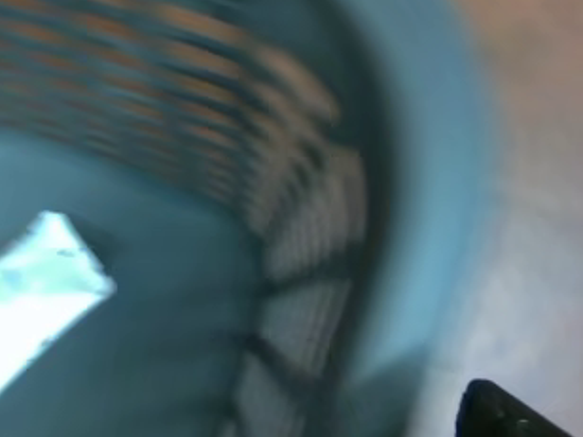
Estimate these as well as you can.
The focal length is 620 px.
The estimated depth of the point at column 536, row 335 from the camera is 39.9cm.
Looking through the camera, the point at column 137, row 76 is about 23.7cm away.
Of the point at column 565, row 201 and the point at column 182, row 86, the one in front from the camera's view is the point at column 182, row 86.
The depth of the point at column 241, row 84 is 20.8cm.
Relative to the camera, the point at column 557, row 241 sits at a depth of 40.9cm.
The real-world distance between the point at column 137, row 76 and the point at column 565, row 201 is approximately 29.5cm.
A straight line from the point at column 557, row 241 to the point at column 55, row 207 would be 31.5cm long.
